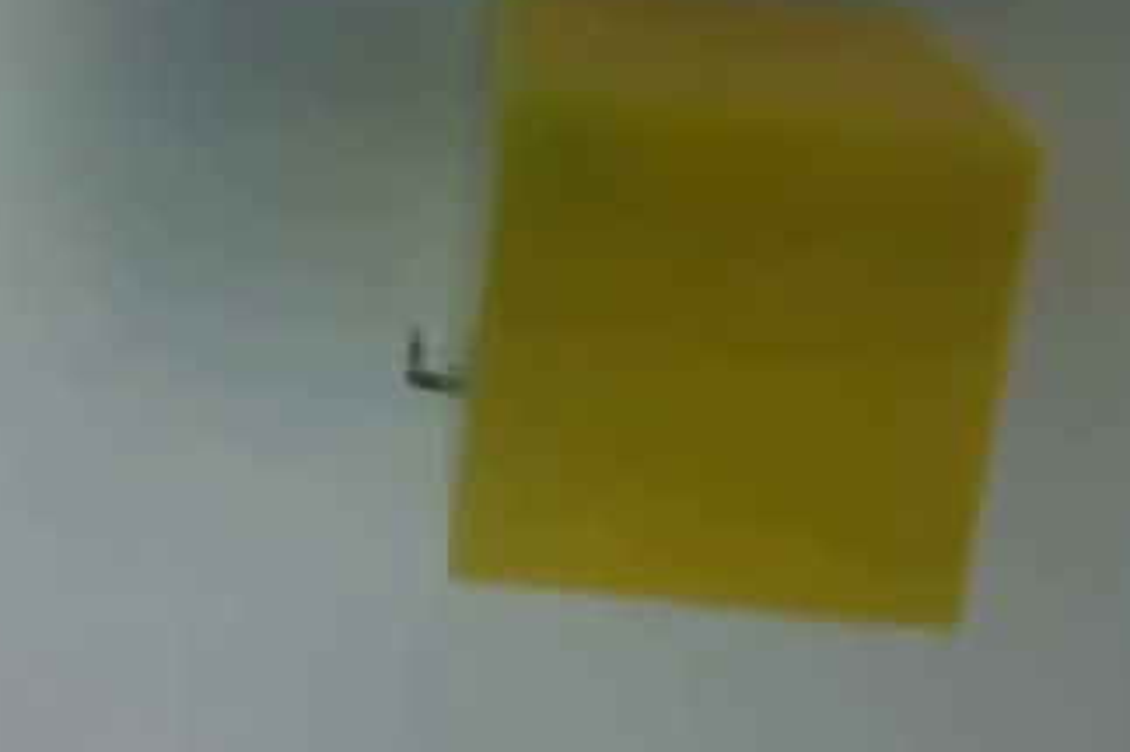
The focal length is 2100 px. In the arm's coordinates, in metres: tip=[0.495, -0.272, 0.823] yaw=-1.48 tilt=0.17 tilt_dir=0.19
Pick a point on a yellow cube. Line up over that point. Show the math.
Yellow cube: pixel (729, 292)
Where the gripper would land: (510, 412)
Offset right in the image ≈ 0.016 m
Offset up in the image ≈ 0.010 m
Image right, in the arm's axes = (cos(yaw), sin(yaw)) = (cos(-1.48), sin(-1.48)) = (0.091, -0.996)
Image up, in the arm's axes = (-sin(yaw), cos(yaw)) = (0.996, 0.091)
Move = offset right × image right + offset up × image up = 0.016 × (0.091, -0.996) + 0.010 × (0.996, 0.091) = (0.011, -0.015) m
Target = tip + move = (0.495, -0.272) + (0.011, -0.015) = (0.506, -0.287) m
Length of the move = √(0.011² + (-0.015)²) = 0.019 m
Already lined up (within 0.02 m)? 0.019 < 0.02, so yes
